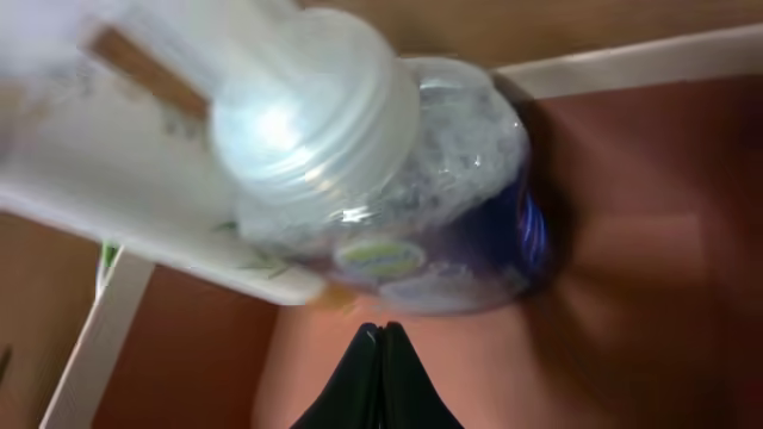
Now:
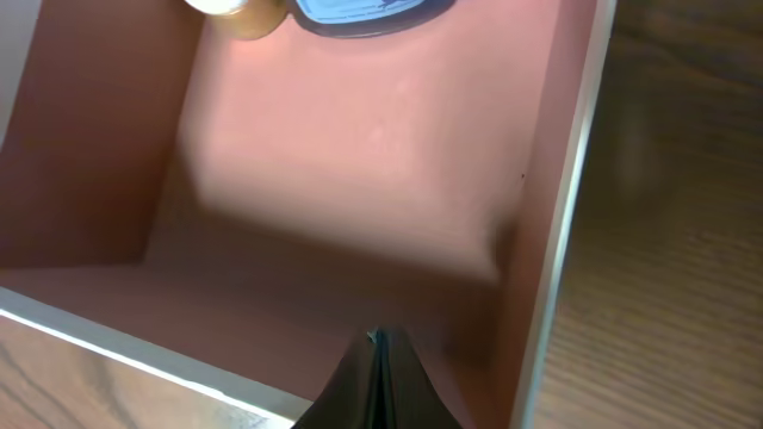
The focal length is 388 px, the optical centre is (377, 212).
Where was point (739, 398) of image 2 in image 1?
out of view
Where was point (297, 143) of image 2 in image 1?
out of view
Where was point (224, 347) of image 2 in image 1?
out of view
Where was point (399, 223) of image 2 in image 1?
out of view
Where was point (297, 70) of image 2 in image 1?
hidden
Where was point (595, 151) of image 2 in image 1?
out of view
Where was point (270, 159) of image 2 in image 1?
out of view
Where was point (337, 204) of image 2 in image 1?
out of view
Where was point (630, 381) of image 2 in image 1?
out of view
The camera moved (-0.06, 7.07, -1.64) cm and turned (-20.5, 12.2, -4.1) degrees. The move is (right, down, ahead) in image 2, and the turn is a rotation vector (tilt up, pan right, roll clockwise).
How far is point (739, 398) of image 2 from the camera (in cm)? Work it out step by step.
In image 1: out of view, so can't triangulate
Depth by eye ≈ 14.6 cm
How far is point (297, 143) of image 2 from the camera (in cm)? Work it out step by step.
In image 1: out of view, so can't triangulate
Depth by eye ≈ 19.5 cm
